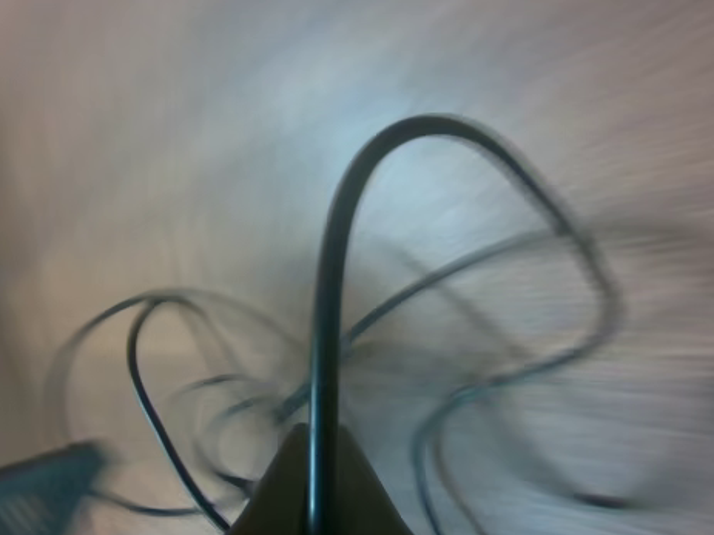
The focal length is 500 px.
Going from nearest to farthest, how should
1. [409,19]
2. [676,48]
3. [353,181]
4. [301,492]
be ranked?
[301,492] → [676,48] → [409,19] → [353,181]

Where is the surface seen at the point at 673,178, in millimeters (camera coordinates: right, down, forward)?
(89, -25, 146)

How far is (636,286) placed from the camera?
0.521 ft

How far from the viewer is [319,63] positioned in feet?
0.71

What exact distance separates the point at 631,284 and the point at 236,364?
0.23 metres

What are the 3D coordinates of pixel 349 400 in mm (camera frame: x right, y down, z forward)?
(-4, 67, 254)

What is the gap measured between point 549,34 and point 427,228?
0.08 m

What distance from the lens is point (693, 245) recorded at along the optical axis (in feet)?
0.48

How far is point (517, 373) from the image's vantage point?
191 mm

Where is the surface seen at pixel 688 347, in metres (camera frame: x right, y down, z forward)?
(0.098, 0.024, 0.154)

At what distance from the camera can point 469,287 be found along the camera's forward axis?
0.641 ft

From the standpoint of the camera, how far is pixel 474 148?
181 mm

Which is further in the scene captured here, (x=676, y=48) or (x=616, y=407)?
(x=616, y=407)

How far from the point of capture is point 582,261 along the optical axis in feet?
0.55

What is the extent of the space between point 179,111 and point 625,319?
0.839 ft

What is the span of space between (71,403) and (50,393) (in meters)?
0.09

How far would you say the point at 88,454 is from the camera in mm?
211

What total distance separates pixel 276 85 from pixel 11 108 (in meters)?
0.41

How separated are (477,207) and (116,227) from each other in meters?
0.31

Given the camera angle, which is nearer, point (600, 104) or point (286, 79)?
point (600, 104)

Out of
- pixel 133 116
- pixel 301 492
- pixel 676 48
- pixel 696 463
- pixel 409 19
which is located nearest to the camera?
pixel 301 492

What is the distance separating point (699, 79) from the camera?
138 millimetres

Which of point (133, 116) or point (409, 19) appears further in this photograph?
point (133, 116)
